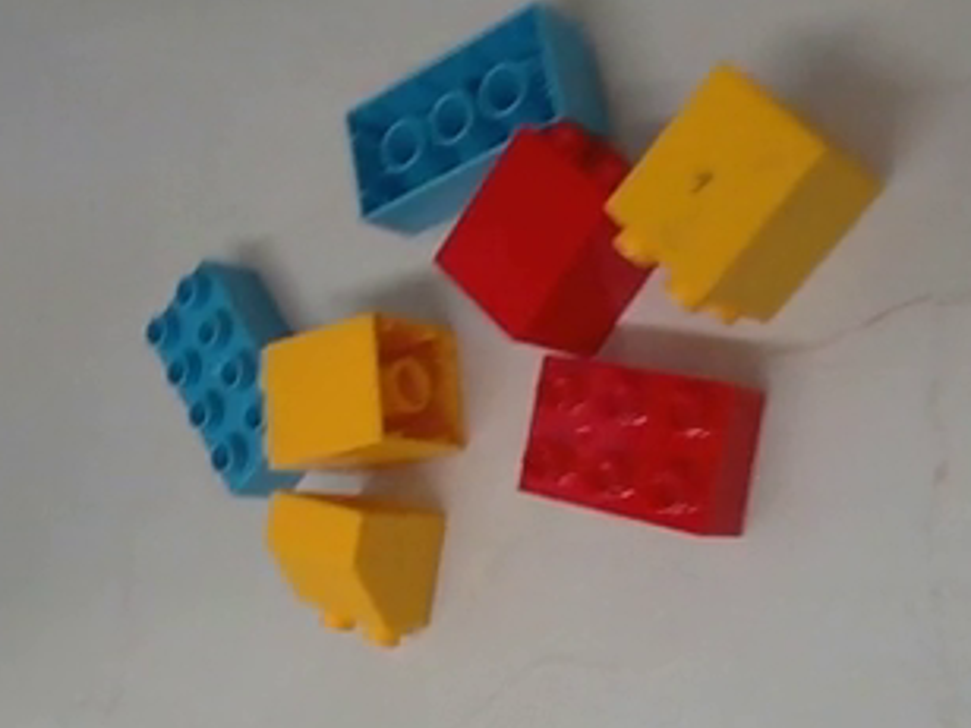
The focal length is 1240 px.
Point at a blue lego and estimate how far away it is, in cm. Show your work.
Pixel: (436, 130)
Opposite edges: (358, 186), (590, 57)
Apparent size = √((590 − 358)² + (186 − 57)²) = 265 px
Real size ≈ 6.8 cm
Distance from the camera = focal length × real size / apparent size = 1240 × 6.8 / 265 = 31.8 cm
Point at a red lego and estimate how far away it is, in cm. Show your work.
Pixel: (644, 445)
Opposite edges: (530, 423), (750, 466)
Apparent size = √((750 − 530)² + (466 − 423)²) = 224 px
Real size ≈ 5.0 cm
Distance from the camera = focal length × real size / apparent size = 1240 × 5.0 / 224 = 27.7 cm
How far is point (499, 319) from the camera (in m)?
0.27
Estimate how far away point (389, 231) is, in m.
0.32
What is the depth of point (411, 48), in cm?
34.2
